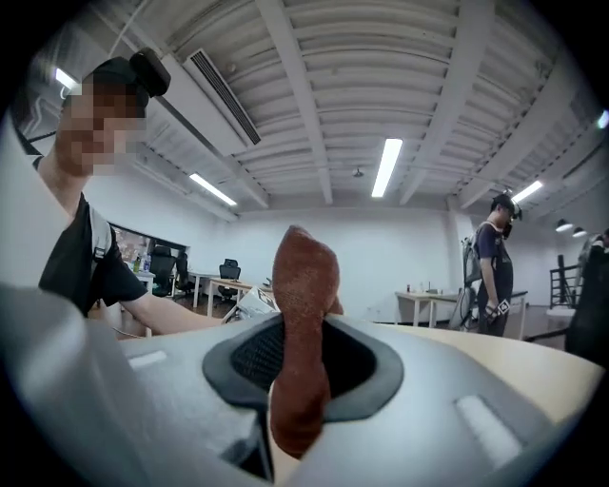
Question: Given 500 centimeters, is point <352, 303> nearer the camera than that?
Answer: yes

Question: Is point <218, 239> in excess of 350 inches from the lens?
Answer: no

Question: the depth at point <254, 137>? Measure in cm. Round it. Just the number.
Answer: 178

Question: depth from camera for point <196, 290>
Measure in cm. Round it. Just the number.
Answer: 264

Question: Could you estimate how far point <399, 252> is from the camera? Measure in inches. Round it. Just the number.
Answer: 113

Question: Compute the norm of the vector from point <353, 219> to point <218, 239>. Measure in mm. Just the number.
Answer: 4176

